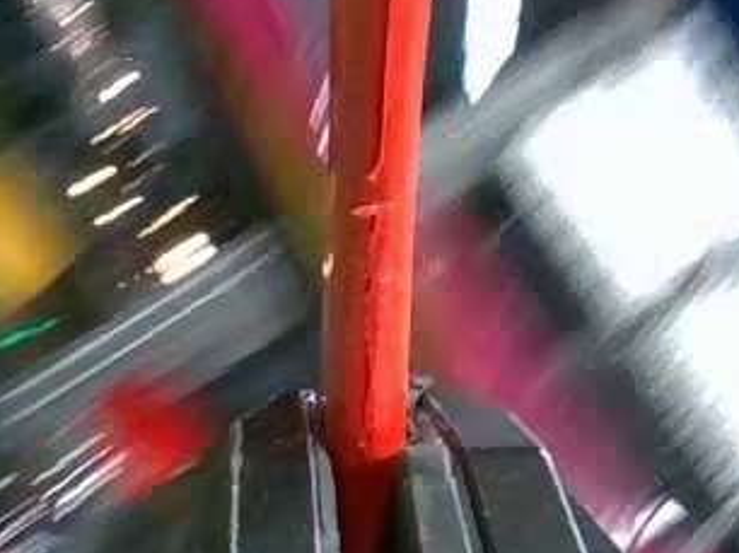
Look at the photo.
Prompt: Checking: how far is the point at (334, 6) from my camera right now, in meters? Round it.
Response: 0.07 meters

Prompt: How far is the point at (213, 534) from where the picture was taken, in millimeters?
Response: 70 millimeters

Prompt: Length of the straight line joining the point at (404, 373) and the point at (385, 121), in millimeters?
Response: 21 millimeters

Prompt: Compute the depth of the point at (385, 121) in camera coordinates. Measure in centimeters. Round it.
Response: 7 centimeters

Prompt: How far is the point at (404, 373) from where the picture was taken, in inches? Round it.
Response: 3 inches

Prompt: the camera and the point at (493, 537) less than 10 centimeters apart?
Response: yes

